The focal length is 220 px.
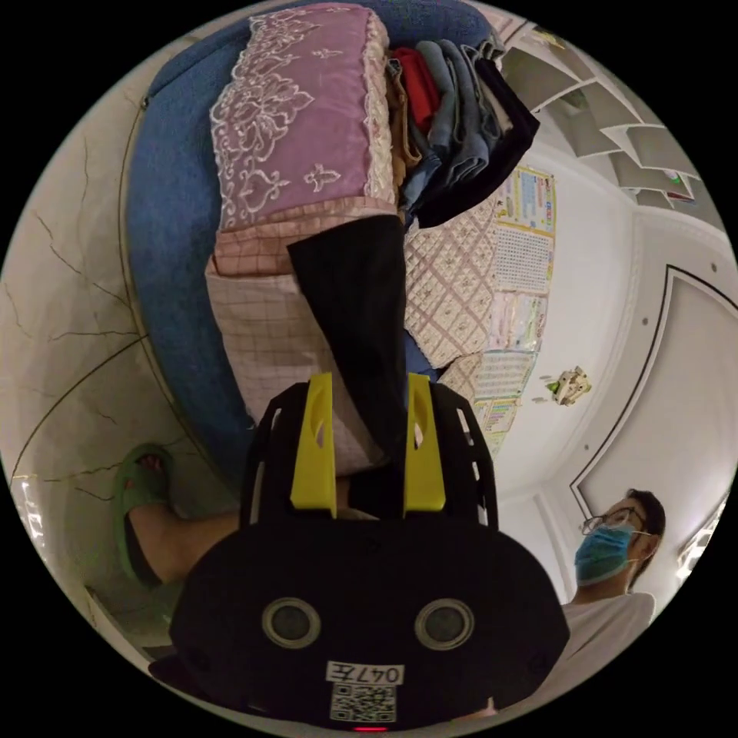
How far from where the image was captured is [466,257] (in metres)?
1.182

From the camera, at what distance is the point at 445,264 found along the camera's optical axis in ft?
3.761

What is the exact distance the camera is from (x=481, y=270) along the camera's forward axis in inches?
50.23

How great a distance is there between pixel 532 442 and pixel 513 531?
81.67 inches

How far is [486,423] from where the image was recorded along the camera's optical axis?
2.764 metres

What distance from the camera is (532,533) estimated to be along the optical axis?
2.992m

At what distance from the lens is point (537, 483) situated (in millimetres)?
3785

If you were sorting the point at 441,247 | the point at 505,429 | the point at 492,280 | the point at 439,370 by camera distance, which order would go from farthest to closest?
1. the point at 505,429
2. the point at 439,370
3. the point at 492,280
4. the point at 441,247

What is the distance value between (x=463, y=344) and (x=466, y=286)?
0.445m

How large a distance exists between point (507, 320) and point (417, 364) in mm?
1385

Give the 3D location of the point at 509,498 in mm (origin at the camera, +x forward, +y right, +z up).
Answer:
(3909, 3191, -2847)

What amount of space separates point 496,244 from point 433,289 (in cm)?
70.9

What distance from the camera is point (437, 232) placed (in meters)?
1.023

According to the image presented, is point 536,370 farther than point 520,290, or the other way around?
point 536,370

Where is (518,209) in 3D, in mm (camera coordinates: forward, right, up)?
(1439, 1439, 1612)

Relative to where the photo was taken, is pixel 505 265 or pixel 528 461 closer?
pixel 505 265

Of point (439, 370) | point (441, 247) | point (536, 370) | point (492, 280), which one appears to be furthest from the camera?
point (536, 370)

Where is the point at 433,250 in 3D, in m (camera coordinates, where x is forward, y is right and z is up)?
(1.074, 0.349, 0.695)

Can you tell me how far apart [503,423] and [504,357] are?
3.695 feet

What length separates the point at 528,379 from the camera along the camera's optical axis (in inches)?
94.22

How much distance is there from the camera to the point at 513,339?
7.007 feet

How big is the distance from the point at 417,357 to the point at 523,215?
1875 mm

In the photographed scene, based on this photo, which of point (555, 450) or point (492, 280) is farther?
point (555, 450)
